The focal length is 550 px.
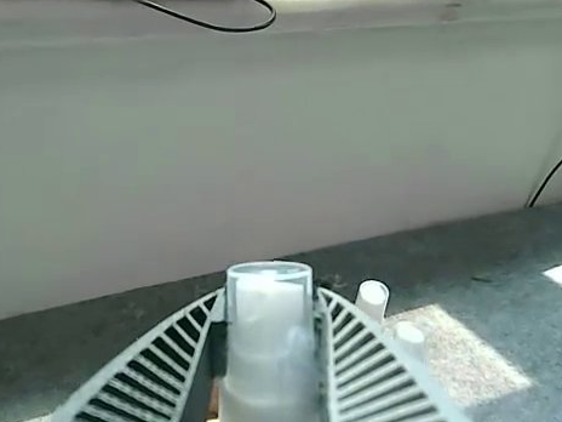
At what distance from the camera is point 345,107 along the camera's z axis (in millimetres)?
497

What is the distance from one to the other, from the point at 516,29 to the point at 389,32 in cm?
14.2

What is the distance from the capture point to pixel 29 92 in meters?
0.372

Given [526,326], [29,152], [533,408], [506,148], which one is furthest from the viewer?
[506,148]

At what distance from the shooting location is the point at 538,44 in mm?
552

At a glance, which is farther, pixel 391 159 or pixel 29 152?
pixel 391 159

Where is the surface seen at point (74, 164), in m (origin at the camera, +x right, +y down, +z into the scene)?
(-0.159, -0.036, 0.415)

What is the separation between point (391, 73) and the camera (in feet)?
1.631

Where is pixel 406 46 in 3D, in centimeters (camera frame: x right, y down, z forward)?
(10.9, -14.3, 48.7)

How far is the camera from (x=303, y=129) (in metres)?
0.490

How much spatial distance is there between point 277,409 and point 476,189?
0.570 meters

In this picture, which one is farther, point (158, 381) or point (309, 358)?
point (309, 358)

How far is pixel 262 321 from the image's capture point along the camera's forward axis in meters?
0.124

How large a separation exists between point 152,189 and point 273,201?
0.121 meters

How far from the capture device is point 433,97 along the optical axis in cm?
53.5

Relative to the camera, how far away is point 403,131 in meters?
0.543

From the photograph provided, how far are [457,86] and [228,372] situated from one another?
47.9 centimetres

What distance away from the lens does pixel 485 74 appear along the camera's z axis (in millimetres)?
545

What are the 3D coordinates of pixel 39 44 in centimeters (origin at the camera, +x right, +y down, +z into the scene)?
(-14.5, -10.0, 32.5)

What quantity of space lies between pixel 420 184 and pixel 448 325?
162mm

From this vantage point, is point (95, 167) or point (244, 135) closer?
point (95, 167)

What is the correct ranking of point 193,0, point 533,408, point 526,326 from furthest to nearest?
1. point 526,326
2. point 533,408
3. point 193,0

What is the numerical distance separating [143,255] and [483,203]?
40.6cm
